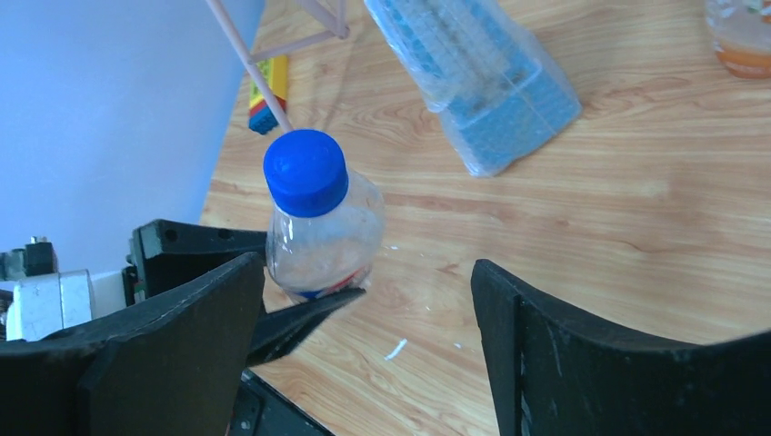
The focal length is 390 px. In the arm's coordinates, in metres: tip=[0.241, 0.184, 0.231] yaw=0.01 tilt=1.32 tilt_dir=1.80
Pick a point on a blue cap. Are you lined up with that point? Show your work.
Blue cap: at (304, 163)
Going straight down, the gripper lands at: (555, 313)
Gap right in the picture ≈ -0.004 m
Gap up in the picture ≈ 0.031 m
Picture right, in the arm's axes = (cos(yaw), sin(yaw)) = (cos(0.01), sin(0.01)) = (1.000, 0.010)
Picture up, in the arm's axes = (-sin(yaw), cos(yaw)) = (-0.010, 1.000)
Move = gap right × picture right + gap up × picture up = -0.004 × (1.000, 0.010) + 0.031 × (-0.010, 1.000) = (-0.004, 0.031) m
Goal = tip + move = (0.241, 0.184) + (-0.004, 0.031) = (0.237, 0.215) m
Distance to move = √((-0.004)² + 0.031²) = 0.031 m
Lined up (within 0.02 m)? 0.031 ≥ 0.02, so no
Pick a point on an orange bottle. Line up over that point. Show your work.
Orange bottle: at (747, 54)
Going straight down, the gripper lands at: (555, 313)
Gap right in the picture ≈ 0.147 m
Gap up in the picture ≈ 0.140 m
Picture right, in the arm's axes = (cos(yaw), sin(yaw)) = (cos(0.01), sin(0.01)) = (1.000, 0.010)
Picture up, in the arm's axes = (-sin(yaw), cos(yaw)) = (-0.010, 1.000)
Move = gap right × picture right + gap up × picture up = 0.147 × (1.000, 0.010) + 0.140 × (-0.010, 1.000) = (0.146, 0.141) m
Goal = tip + move = (0.241, 0.184) + (0.146, 0.141) = (0.387, 0.325) m
Distance to move = √(0.146² + 0.141²) = 0.203 m
Lined up to begin with (within 0.02 m)? 0.203 ≥ 0.02, so no
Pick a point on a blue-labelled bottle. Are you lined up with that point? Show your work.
Blue-labelled bottle: at (327, 220)
Going straight down, the gripper lands at: (555, 313)
Gap right in the picture ≈ -0.016 m
Gap up in the picture ≈ 0.019 m
Picture right, in the arm's axes = (cos(yaw), sin(yaw)) = (cos(0.01), sin(0.01)) = (1.000, 0.010)
Picture up, in the arm's axes = (-sin(yaw), cos(yaw)) = (-0.010, 1.000)
Move = gap right × picture right + gap up × picture up = -0.016 × (1.000, 0.010) + 0.019 × (-0.010, 1.000) = (-0.016, 0.019) m
Goal = tip + move = (0.241, 0.184) + (-0.016, 0.019) = (0.225, 0.203) m
Distance to move = √((-0.016)² + 0.019²) = 0.025 m
Lined up (within 0.02 m)? 0.025 ≥ 0.02, so no
